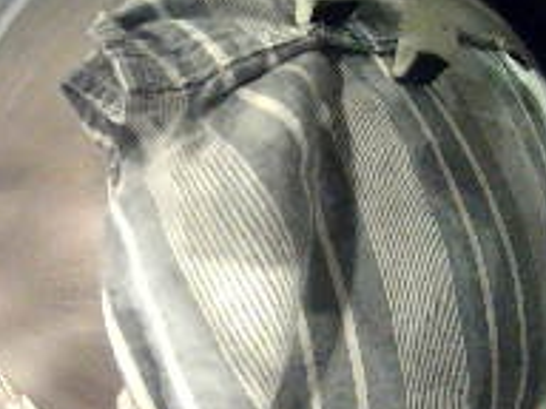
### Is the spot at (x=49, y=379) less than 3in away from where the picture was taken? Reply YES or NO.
NO

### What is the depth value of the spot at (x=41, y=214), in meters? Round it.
I'd say 0.10m.

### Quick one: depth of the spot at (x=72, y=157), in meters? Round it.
The spot at (x=72, y=157) sits about 0.09m away.

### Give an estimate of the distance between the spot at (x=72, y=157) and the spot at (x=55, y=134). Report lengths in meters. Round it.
About 0.03m.

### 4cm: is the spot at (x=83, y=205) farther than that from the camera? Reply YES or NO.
YES

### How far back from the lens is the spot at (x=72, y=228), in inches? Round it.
Looks like 3in.

